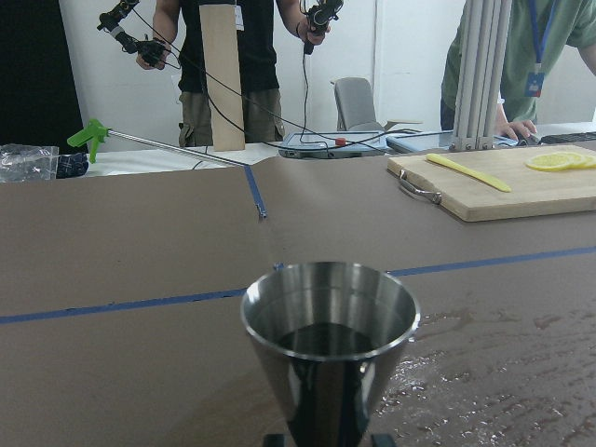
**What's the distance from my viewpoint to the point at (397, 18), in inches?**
98.2 in

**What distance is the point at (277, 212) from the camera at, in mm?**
512 mm

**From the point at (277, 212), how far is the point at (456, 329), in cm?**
26.7 cm

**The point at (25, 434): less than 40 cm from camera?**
yes

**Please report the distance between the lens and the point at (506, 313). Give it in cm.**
31.3 cm

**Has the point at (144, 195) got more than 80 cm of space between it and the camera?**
no

